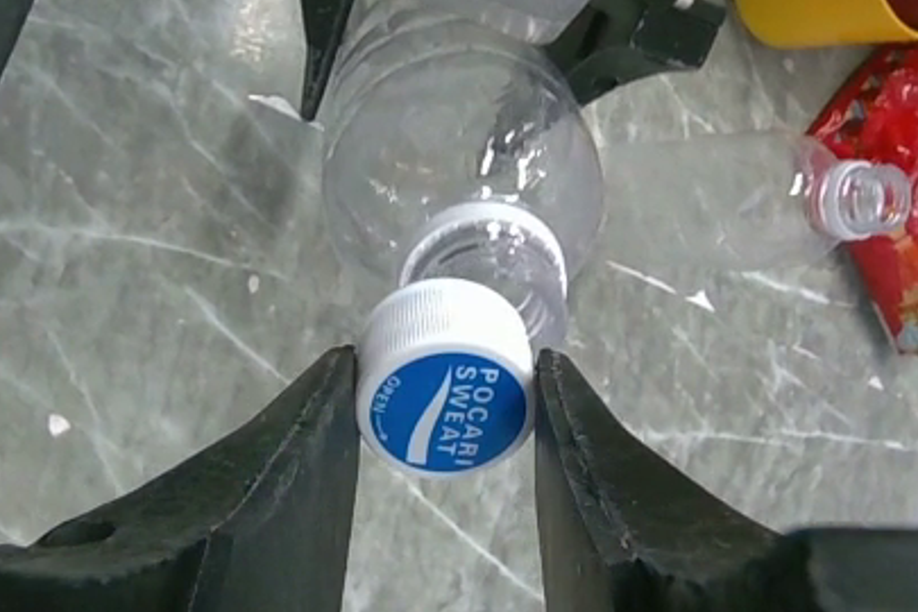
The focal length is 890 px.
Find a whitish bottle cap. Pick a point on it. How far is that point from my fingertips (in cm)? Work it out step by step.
Where the fingertips would meet: at (444, 373), depth ≈ 14.9 cm
Whitish bottle cap: at (447, 368), depth ≈ 13.7 cm
Ahead = object depth − fingertip depth = 13.7 − 14.9 = -1.2 cm
Right of the fingertips ≈ 0.1 cm
Down from the fingertips ≈ -0.2 cm
Distance = √(ahead² + right² + down²) = √((-1.2)² + 0.1² + (-0.2)²) = 1.2 cm
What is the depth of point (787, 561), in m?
0.035
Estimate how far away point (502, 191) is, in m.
0.186
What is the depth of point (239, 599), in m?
0.078
